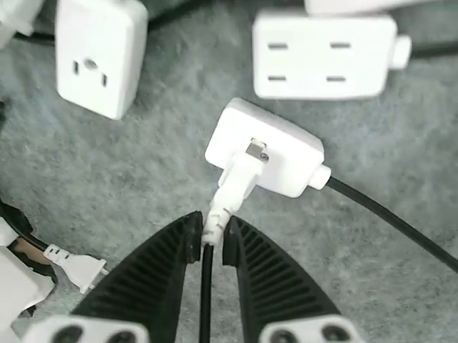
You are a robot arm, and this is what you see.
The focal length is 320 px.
Operator: Before I do anything, I need to know how wide the double outlet at x=325, y=53 is. (in mm) Answer in JSON.
Robot: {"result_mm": 32}
Operator: Is the double outlet at x=325, y=53 or is the white outlet socket the farther one from the camera? Answer in JSON.
Robot: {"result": "white outlet socket"}
Operator: Compute the real length of the double outlet at x=325, y=53. (in mm) Answer in JSON.
Robot: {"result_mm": 63}
Operator: What's the z-distance of the white two-prong plug from the camera (mm)? Answer in JSON.
Robot: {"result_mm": 133}
